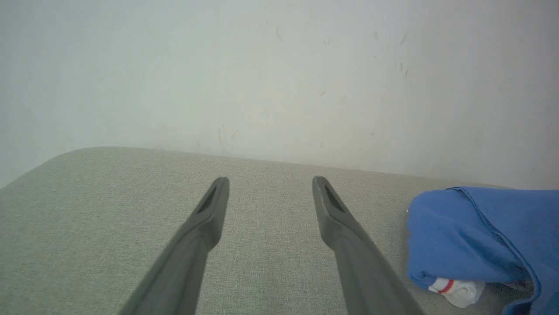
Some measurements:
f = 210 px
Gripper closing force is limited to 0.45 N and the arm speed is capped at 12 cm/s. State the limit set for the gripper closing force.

The gripper closing force is limited to 0.45 N.

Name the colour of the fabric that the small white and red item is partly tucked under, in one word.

Blue

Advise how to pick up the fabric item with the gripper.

Pinch a raised fold of the fabric between the fingers and lift it slowly so it doesn't slip.

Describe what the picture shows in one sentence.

Two dark gripper fingers reach over a plain grey-beige surface with a pale wall behind it and a folded blue cloth item at the right edge.

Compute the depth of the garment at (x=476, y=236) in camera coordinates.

It's roughly 19.9 cm from the lens.

